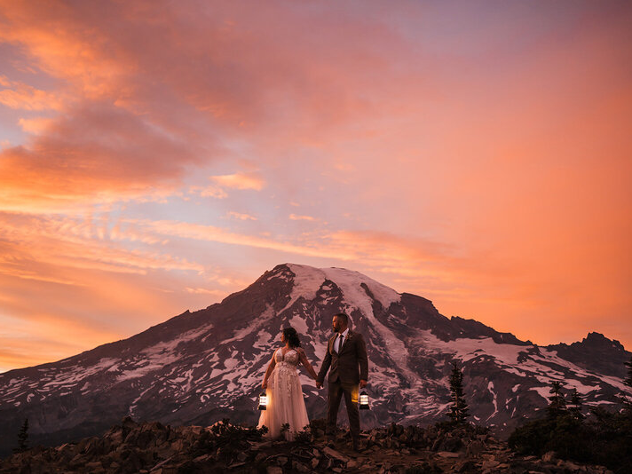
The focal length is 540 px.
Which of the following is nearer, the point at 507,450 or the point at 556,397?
the point at 507,450

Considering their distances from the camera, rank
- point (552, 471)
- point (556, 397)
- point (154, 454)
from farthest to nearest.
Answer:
1. point (556, 397)
2. point (154, 454)
3. point (552, 471)

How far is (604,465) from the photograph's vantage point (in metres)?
15.8

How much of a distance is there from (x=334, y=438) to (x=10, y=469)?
11.0m

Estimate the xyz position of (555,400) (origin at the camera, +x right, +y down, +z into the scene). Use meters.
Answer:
(20.89, 14.38, 47.61)

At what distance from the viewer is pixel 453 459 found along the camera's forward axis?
18.5 metres

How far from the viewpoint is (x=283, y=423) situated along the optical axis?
18.1 meters

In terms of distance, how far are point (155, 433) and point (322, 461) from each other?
7.17 metres

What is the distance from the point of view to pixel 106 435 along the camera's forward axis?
21.0m

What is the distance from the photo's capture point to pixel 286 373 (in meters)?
18.4

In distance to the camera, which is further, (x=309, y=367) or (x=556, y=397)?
(x=556, y=397)

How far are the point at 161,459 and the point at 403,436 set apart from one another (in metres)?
8.97

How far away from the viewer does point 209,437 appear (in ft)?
59.5

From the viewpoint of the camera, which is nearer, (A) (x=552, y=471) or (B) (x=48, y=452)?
(A) (x=552, y=471)

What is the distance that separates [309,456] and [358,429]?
243cm

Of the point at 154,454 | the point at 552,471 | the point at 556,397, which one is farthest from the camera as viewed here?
the point at 556,397

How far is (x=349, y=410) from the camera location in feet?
58.1

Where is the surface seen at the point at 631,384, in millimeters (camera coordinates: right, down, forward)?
(28129, 13253, 48672)

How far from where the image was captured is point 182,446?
18.3 metres

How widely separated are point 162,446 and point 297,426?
16.0 feet

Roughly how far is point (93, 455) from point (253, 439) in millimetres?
5839

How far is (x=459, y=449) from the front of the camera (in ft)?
65.3

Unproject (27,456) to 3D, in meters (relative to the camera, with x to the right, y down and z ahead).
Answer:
(-10.45, 7.99, 19.49)
